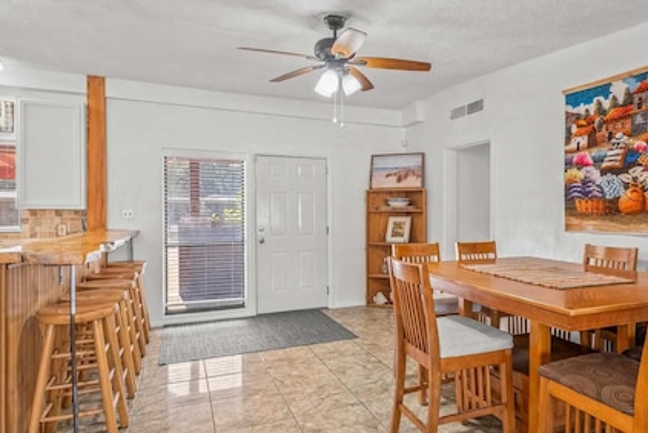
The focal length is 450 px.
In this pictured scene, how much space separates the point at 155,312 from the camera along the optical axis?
16.7ft

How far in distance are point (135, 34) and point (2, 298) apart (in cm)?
229

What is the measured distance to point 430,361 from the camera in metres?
2.05

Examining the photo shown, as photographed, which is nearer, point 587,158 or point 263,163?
point 587,158

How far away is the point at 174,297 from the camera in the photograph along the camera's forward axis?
532 centimetres

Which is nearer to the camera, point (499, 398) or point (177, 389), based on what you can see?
point (499, 398)

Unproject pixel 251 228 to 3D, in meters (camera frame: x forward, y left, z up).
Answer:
(5.40, 0.83, -0.13)

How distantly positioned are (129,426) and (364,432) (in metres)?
1.37

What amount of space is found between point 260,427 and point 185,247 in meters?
3.04

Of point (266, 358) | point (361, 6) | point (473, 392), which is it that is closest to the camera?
point (473, 392)

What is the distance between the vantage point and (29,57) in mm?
4241

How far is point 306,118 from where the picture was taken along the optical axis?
18.3 ft

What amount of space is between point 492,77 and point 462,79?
349 mm

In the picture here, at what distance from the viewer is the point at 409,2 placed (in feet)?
9.25

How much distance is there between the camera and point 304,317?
526 centimetres

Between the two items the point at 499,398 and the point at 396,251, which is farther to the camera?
the point at 396,251

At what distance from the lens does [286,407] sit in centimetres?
291

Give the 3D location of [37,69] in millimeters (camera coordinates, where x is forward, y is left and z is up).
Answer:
(4613, 2678, 1394)

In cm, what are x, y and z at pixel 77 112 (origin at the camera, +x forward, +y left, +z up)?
(475, 240, 103)

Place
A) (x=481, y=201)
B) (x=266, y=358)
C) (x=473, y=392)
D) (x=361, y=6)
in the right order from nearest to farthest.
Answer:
(x=473, y=392)
(x=361, y=6)
(x=266, y=358)
(x=481, y=201)

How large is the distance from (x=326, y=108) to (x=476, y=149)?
75.9 inches

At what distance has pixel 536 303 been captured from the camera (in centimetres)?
171

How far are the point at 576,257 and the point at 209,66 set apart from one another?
366 cm
